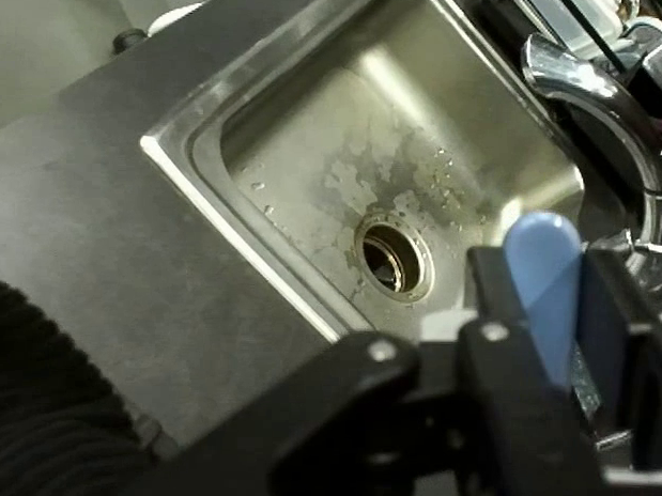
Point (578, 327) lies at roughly 6.6 inches from the camera.
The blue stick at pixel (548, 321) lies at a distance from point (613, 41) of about 31.3 inches.
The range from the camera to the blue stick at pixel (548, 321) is 6.4 inches.
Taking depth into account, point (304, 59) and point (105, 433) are 22.2 inches apart.
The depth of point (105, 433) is 10.0 inches.
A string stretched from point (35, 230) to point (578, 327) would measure 16.2 inches.
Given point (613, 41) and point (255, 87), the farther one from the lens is point (613, 41).
